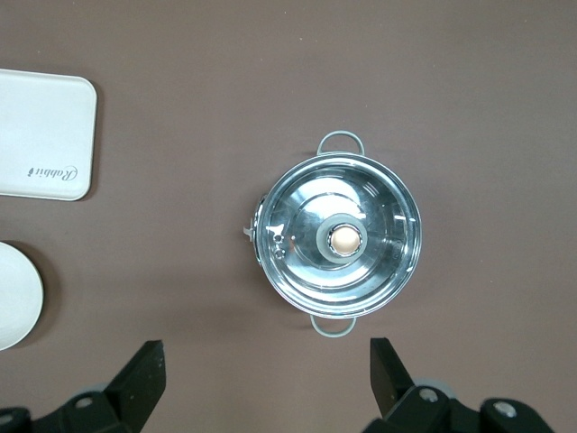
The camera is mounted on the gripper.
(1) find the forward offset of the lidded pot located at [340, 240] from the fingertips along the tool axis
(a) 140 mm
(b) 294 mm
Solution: b
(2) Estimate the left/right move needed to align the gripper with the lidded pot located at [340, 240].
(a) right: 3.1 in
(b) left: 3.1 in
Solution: a
